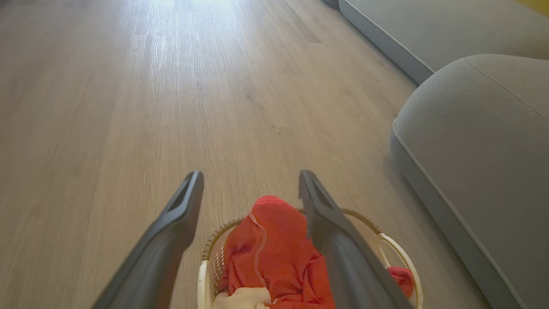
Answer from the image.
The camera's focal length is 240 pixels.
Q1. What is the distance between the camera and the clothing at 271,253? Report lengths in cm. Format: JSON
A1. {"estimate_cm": 40.4}

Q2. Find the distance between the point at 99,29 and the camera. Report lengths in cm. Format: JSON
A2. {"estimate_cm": 96.0}

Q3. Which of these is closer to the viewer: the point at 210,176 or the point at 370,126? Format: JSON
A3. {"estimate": "point at 210,176"}

